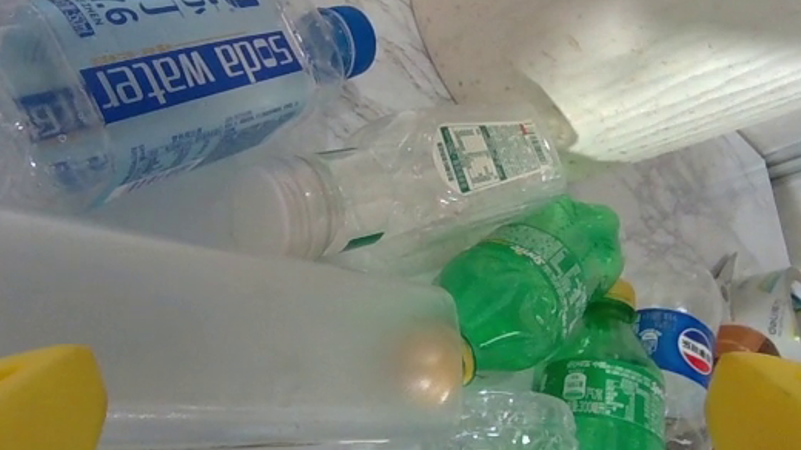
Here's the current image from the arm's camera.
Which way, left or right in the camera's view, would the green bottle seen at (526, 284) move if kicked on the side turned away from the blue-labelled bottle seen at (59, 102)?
Left.
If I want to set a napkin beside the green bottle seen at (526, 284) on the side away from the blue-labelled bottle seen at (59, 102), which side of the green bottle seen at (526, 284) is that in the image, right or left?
Right.
